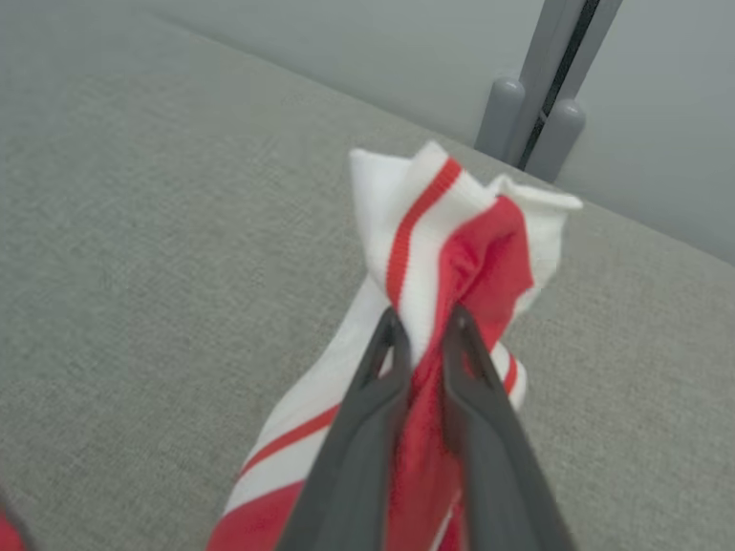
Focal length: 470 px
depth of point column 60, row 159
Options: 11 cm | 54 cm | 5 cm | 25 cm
25 cm
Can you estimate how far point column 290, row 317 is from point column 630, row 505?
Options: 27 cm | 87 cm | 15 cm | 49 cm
15 cm
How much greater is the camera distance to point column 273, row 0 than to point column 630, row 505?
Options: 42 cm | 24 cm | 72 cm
42 cm
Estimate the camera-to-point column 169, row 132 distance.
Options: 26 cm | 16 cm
26 cm
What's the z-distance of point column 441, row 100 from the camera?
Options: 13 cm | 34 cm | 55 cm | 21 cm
55 cm
